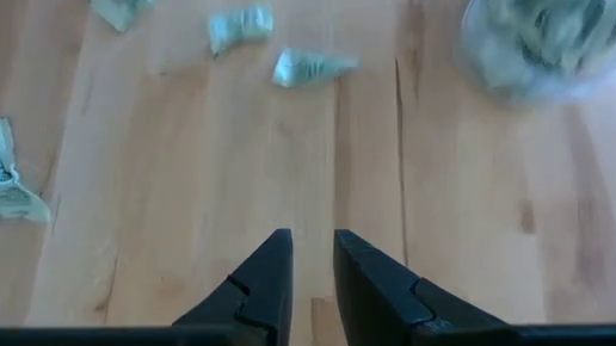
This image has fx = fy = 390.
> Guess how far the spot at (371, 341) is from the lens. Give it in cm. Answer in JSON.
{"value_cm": 7.9}
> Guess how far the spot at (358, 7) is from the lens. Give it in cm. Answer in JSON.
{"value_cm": 29.2}
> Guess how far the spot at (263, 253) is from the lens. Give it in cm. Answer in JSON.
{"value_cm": 8.7}
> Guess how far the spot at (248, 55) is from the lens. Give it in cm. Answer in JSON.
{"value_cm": 27.2}
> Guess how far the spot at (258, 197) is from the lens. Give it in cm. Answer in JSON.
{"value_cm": 24.4}
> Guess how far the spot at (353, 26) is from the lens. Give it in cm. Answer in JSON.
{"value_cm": 28.7}
